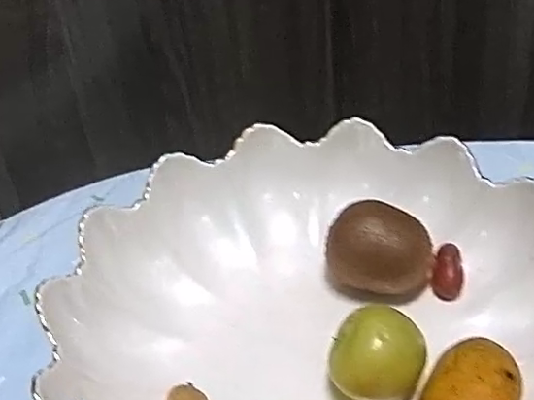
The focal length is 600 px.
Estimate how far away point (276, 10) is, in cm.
62.7
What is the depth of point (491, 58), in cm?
56.0
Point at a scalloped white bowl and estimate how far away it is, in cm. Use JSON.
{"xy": [180, 274], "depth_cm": 34.7}
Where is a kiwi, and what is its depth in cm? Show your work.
Pixel: (376, 247)
Endpoints: (326, 246), (433, 256)
Size in pixels = √((433 - 326)² + (256 - 246)²) = 107 px
True size ≈ 6.0 cm
Distance = focal length × true size / size in pixels = 600 × 6.0 / 107 = 33.6 cm
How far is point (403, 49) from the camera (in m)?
0.636
